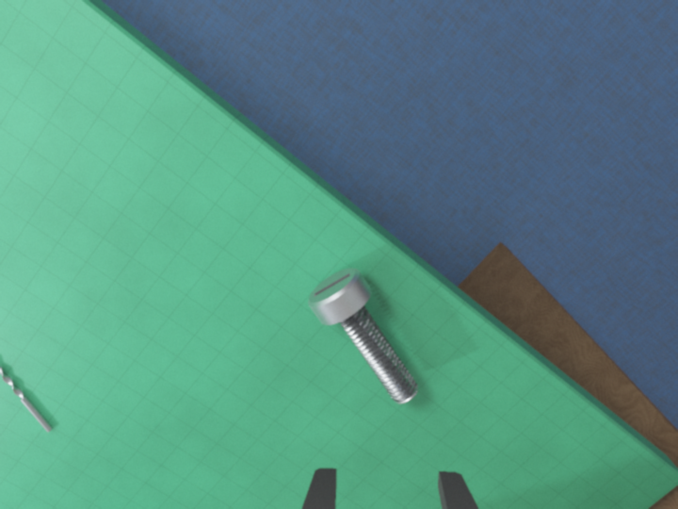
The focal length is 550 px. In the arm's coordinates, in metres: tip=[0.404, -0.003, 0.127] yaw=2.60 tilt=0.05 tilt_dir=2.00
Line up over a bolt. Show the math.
Bolt: pixel (347, 310)
Going straight down, the gripper lands at: (354, 228)
Offset right in the image ≈ -0.005 m
Offset up in the image ≈ -0.039 m
Image right, in the arm's axes = (cos(yaw), sin(yaw)) = (cos(2.60), sin(2.60)) = (-0.857, 0.516)
Image up, in the arm's axes = (-sin(yaw), cos(yaw)) = (-0.516, -0.857)
Move = offset right × image right + offset up × image up = -0.005 × (-0.857, 0.516) + (-0.039) × (-0.516, -0.857) = (0.024, 0.031) m
Goal = tip + move = (0.404, -0.003) + (0.024, 0.031) = (0.428, 0.028) m
Length of the move = √(0.024² + 0.031²) = 0.039 m
Lined up before moving (within 0.02 m)? 0.039 ≥ 0.02, so no
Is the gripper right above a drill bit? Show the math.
Drill bit: pixel (26, 402)
Going straight down, the gripper lands at: (354, 228)
Offset right in the image ≈ -0.226 m
Offset up in the image ≈ -0.128 m
Image right, in the arm's axes = (cos(yaw), sin(yaw)) = (cos(2.60), sin(2.60)) = (-0.857, 0.516)
Image up, in the arm's axes = (-sin(yaw), cos(yaw)) = (-0.516, -0.857)
Move = offset right × image right + offset up × image up = -0.226 × (-0.857, 0.516) + (-0.128) × (-0.516, -0.857) = (0.260, -0.007) m
Goal = tip + move = (0.404, -0.003) + (0.260, -0.007) = (0.664, -0.010) m
Length of the move = √(0.260² + (-0.007)²) = 0.260 m
Lined up (within 0.02 m)? 0.260 ≥ 0.02, so no
